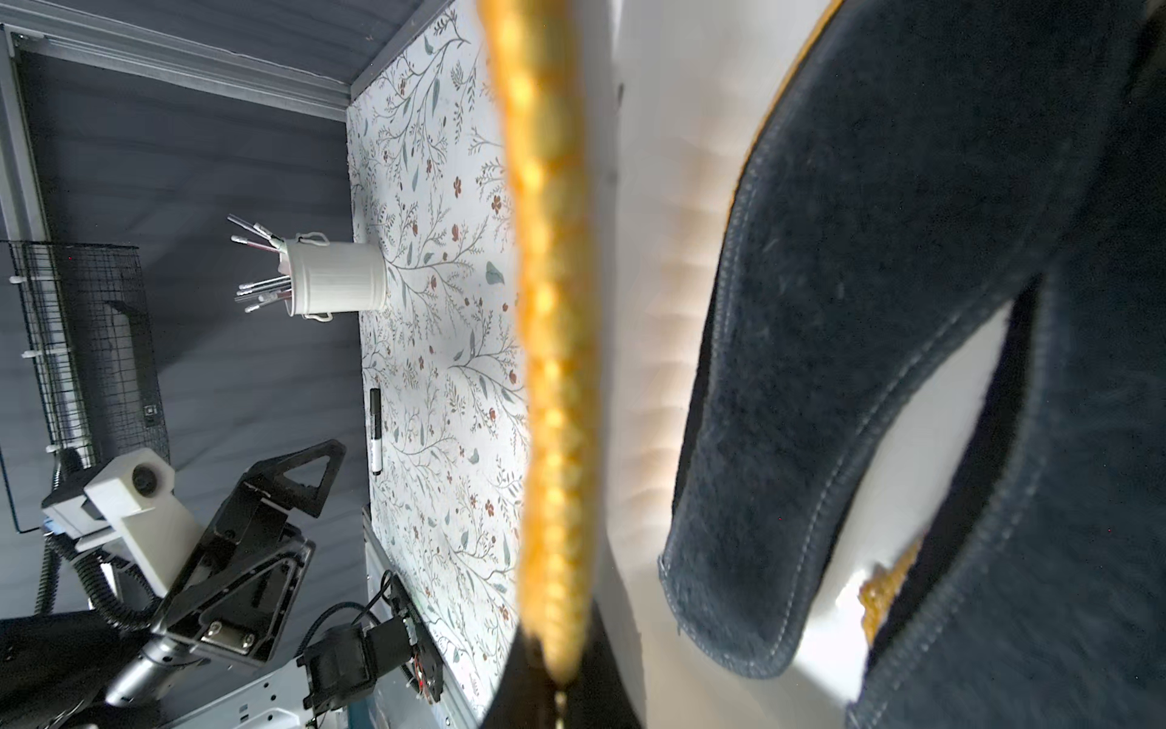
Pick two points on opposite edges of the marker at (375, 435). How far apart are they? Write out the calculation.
Actual size ≈ 14.0 cm
Opposite edges: (375, 387), (375, 474)
Size in the image = 474 − 387 = 87 px
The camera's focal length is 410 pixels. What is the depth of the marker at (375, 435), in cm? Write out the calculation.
Depth = focal length × actual size ÷ size in the image = 410 × 14.0 ÷ 87 = 66.0 cm
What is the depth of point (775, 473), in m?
0.148
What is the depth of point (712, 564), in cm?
17.5
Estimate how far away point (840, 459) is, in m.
0.132
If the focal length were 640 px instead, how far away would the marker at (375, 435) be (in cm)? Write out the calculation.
Depth = focal length × actual size ÷ size in the image = 640 × 14.0 ÷ 87 = 103.0 cm
